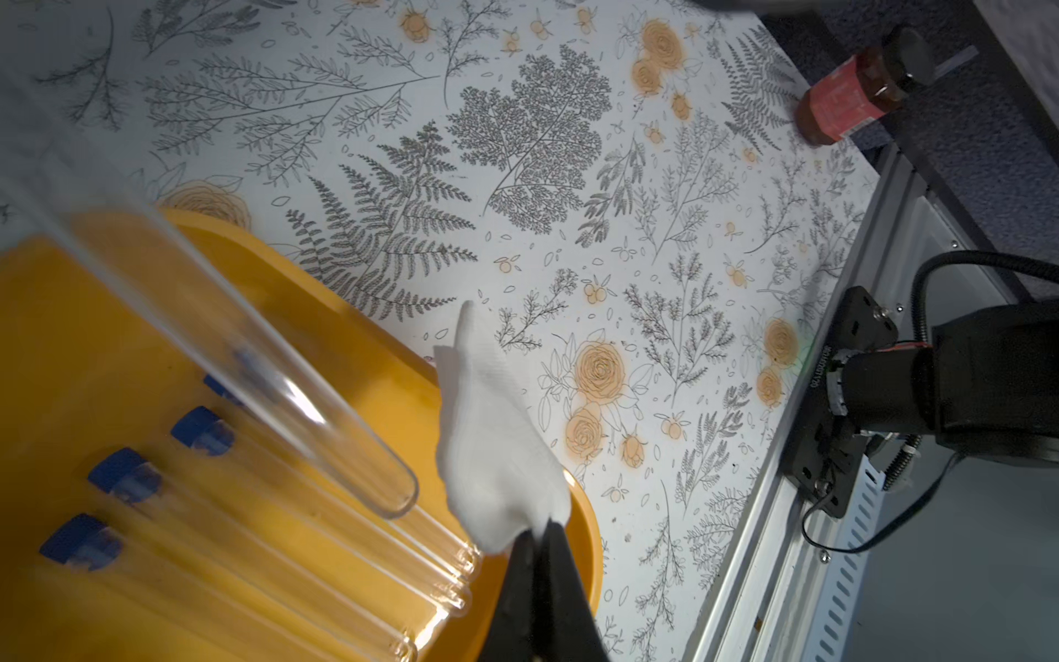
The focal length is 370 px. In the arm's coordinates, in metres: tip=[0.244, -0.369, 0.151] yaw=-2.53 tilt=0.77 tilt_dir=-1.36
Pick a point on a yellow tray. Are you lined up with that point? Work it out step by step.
Yellow tray: pixel (101, 384)
Going straight down, the gripper lands at: (456, 475)
Gap right in the picture ≈ -0.156 m
Gap up in the picture ≈ 0.044 m
Picture right, in the arm's axes = (cos(yaw), sin(yaw)) = (cos(-2.53), sin(-2.53)) = (-0.819, -0.574)
Picture up, in the arm's axes = (-sin(yaw), cos(yaw)) = (0.574, -0.819)
Move = gap right * picture right + gap up * picture up = -0.156 * (-0.819, -0.574) + 0.044 * (0.574, -0.819) = (0.153, 0.054) m
Goal = tip + move = (0.244, -0.369) + (0.153, 0.054) = (0.397, -0.315) m
Distance to move = sqrt(0.153^2 + 0.054^2) = 0.162 m
Lined up (within 0.02 m)? 0.162 >= 0.02, so no
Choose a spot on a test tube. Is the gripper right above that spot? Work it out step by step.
Test tube: pixel (127, 476)
Going straight down, the gripper lands at: (456, 475)
Gap right in the picture ≈ -0.138 m
Gap up in the picture ≈ 0.007 m
Picture right, in the arm's axes = (cos(yaw), sin(yaw)) = (cos(-2.53), sin(-2.53)) = (-0.819, -0.574)
Picture up, in the arm's axes = (-sin(yaw), cos(yaw)) = (0.574, -0.819)
Move = gap right * picture right + gap up * picture up = -0.138 * (-0.819, -0.574) + 0.007 * (0.574, -0.819) = (0.117, 0.073) m
Goal = tip + move = (0.244, -0.369) + (0.117, 0.073) = (0.361, -0.296) m
Distance to move = sqrt(0.117^2 + 0.073^2) = 0.138 m
Lined up (within 0.02 m)? 0.138 >= 0.02, so no
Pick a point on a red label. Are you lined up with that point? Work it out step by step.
Red label: pixel (840, 104)
Going straight down, the gripper lands at: (456, 475)
Gap right in the picture ≈ 0.326 m
Gap up in the picture ≈ 0.289 m
Picture right, in the arm's axes = (cos(yaw), sin(yaw)) = (cos(-2.53), sin(-2.53)) = (-0.819, -0.574)
Picture up, in the arm's axes = (-sin(yaw), cos(yaw)) = (0.574, -0.819)
Move = gap right * picture right + gap up * picture up = 0.326 * (-0.819, -0.574) + 0.289 * (0.574, -0.819) = (-0.101, -0.424) m
Goal = tip + move = (0.244, -0.369) + (-0.101, -0.424) = (0.143, -0.793) m
Distance to move = sqrt((-0.101)^2 + (-0.424)^2) = 0.436 m
Lined up (within 0.02 m)? 0.436 >= 0.02, so no
